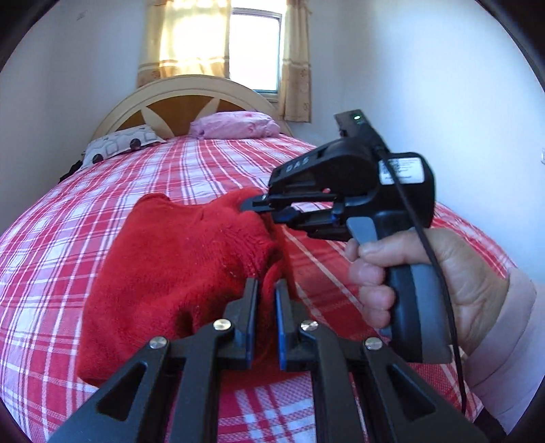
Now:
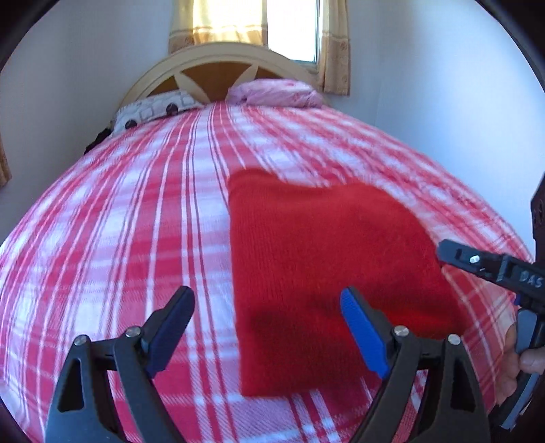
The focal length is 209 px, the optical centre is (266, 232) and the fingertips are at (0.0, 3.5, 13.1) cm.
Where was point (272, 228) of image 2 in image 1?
[134, 248]
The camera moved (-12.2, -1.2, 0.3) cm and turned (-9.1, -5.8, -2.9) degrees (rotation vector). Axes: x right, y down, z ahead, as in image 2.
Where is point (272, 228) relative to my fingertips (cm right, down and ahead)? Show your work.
Same point in image 1: (134, 248)
Lens distortion: too large to triangulate
Depth: about 19.3 cm
Right of the camera = (x - centre x) * depth / focal length = (272 - 266) * 19.3 / 209 = 0.6 cm
Down from the camera = (y - centre y) * depth / focal length = (228 - 232) * 19.3 / 209 = -0.4 cm
Offset = (right, down, depth) - fingertips = (0.6, -0.4, 19.3) - (0.0, 3.5, 13.1) = (0.6, -3.9, 6.2) cm
Would the fingertips close on that exact spot? no
